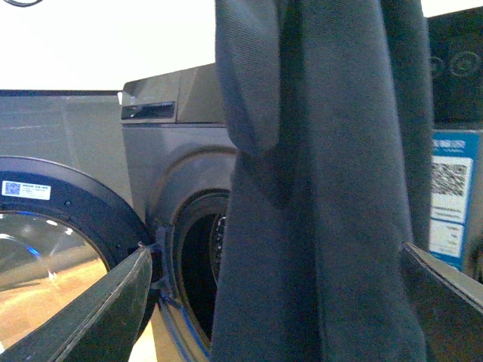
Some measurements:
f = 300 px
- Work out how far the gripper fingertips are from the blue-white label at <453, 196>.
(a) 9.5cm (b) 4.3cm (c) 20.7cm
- c
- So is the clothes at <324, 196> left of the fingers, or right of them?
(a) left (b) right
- b
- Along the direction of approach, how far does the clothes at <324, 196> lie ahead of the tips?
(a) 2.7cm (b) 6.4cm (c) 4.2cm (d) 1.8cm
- b
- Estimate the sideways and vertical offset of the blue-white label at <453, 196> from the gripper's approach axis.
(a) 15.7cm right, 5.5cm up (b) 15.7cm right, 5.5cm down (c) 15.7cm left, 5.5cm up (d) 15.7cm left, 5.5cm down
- b
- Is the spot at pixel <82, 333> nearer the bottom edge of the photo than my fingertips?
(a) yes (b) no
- a
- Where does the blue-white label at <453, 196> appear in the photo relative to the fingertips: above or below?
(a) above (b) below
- a
